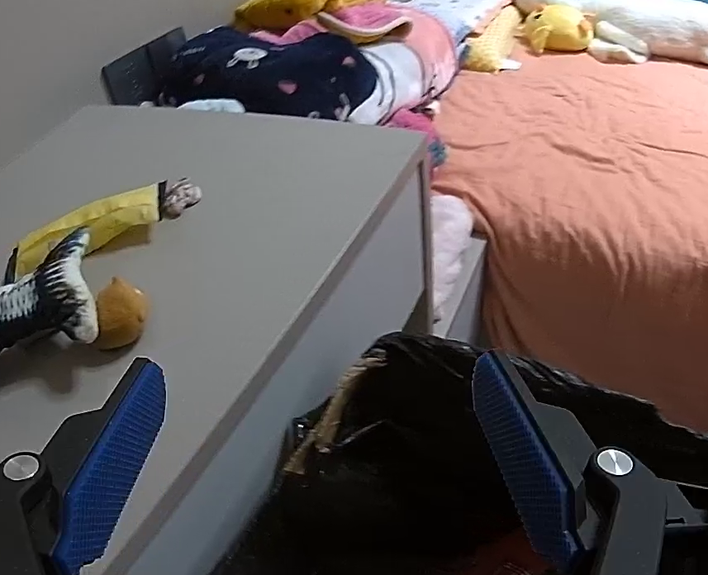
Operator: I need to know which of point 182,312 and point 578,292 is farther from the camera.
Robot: point 578,292
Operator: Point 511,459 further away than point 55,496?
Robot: Yes.
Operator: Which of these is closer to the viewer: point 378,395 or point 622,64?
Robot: point 378,395
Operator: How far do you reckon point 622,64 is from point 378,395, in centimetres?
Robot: 125
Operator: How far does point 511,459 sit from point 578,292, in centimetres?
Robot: 75
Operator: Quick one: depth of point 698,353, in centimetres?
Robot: 71
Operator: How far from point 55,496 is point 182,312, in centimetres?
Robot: 23
